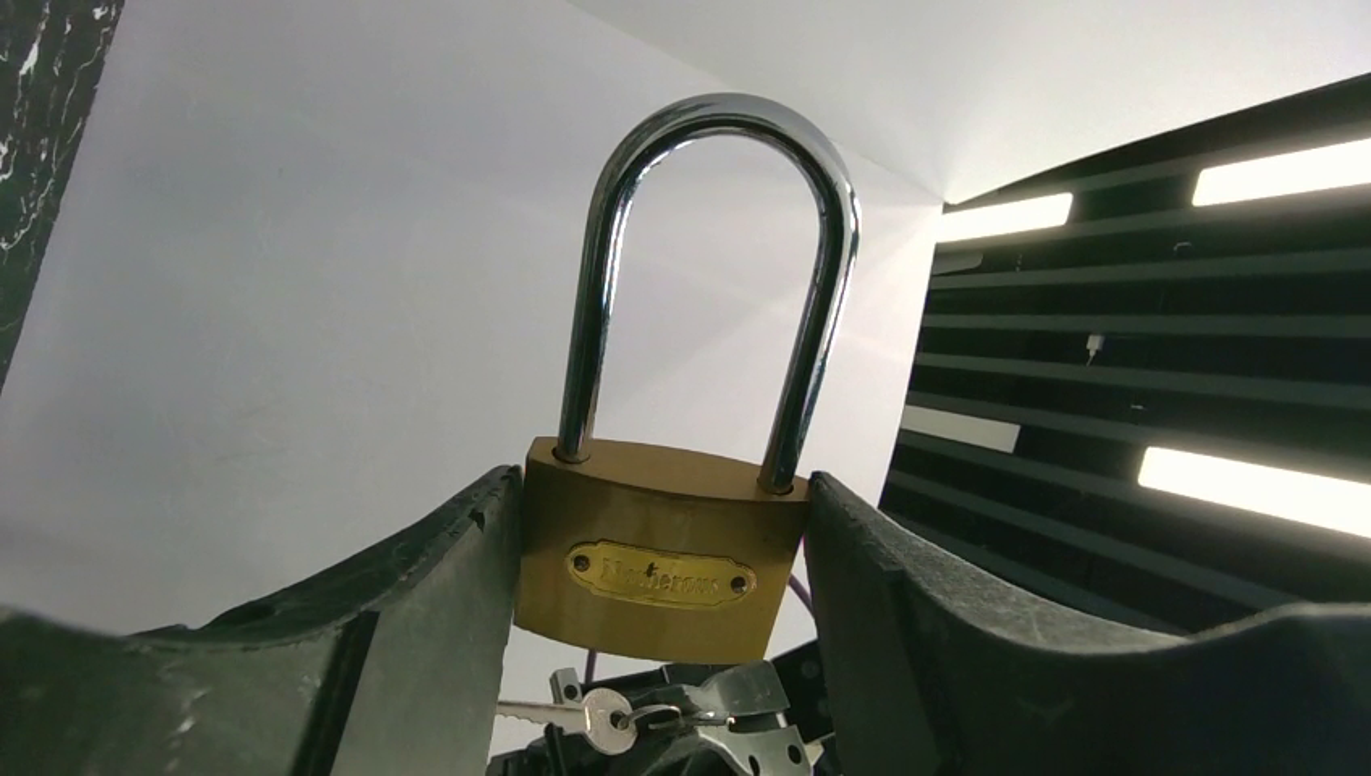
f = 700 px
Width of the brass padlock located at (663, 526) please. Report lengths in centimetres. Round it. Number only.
5
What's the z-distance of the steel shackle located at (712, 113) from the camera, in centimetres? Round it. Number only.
11
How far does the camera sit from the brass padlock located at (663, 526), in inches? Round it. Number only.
5
